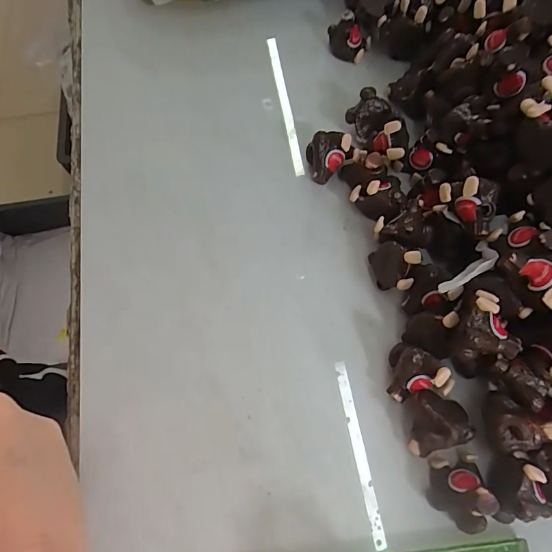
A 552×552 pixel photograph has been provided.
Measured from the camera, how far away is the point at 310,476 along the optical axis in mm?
164

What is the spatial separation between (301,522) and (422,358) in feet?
0.26

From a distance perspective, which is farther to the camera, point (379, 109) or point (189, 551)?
point (379, 109)

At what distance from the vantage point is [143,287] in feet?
0.65

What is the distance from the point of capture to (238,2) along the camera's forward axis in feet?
0.81

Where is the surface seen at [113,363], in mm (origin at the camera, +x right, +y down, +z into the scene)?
(-72, 39, 186)

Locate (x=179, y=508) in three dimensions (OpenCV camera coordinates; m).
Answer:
(-0.037, 0.090, 0.160)

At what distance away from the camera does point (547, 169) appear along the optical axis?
6.05 inches

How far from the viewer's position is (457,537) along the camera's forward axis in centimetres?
15.4

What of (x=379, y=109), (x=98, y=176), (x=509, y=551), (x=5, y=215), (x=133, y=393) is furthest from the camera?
(x=5, y=215)

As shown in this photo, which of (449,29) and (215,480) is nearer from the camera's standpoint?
(215,480)

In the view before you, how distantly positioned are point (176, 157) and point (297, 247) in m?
0.09

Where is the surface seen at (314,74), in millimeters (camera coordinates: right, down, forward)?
(22, -117, 240)

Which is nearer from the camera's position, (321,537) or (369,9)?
(321,537)

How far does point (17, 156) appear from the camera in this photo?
4.902ft

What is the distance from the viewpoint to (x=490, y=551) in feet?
0.49

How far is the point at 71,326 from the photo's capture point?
0.20m

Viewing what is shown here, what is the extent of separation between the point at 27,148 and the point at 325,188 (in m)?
1.58

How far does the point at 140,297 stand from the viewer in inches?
7.66

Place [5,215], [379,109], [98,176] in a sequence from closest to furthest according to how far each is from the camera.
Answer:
[379,109]
[98,176]
[5,215]

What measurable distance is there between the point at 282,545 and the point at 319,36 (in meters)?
0.26

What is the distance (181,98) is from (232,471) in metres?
0.20

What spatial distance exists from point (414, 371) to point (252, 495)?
8.0 centimetres
